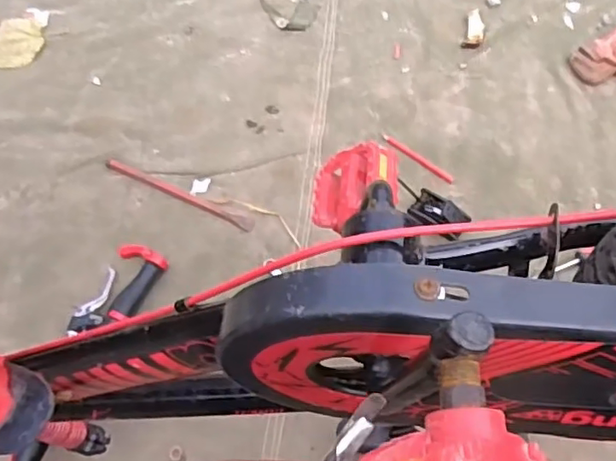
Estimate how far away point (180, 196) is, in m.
0.979
